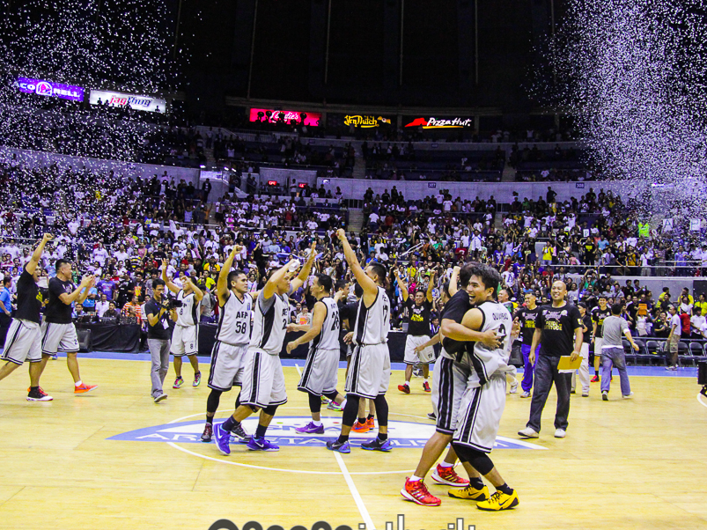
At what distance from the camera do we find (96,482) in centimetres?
501

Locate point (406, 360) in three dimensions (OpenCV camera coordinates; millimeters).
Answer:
(1004, 1822, 11257)

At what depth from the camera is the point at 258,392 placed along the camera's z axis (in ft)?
20.2

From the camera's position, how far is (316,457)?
6229 mm

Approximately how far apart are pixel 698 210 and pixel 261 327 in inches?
951

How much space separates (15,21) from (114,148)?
9051mm

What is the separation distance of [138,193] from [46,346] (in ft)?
61.6

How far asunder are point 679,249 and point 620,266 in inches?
118

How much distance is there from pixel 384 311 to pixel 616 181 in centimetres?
2535

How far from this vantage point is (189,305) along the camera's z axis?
975cm

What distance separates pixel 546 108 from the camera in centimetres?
3488

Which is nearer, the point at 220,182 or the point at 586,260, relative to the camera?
the point at 586,260

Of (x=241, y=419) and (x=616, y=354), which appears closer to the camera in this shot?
(x=241, y=419)

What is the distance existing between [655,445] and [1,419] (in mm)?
8254

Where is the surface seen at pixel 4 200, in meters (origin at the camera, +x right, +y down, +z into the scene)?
(-13.50, -2.50, 22.59)

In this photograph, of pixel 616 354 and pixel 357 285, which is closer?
pixel 357 285

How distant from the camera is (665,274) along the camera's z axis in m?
21.2

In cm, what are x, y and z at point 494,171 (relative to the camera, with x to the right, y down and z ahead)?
(776, -517, 3260)

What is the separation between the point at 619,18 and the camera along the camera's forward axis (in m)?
25.2

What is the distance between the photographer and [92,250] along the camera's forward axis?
20.5 m

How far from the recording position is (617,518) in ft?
15.4

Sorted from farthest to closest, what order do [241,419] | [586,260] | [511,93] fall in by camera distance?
[511,93] → [586,260] → [241,419]

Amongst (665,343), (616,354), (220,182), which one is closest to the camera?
(616,354)
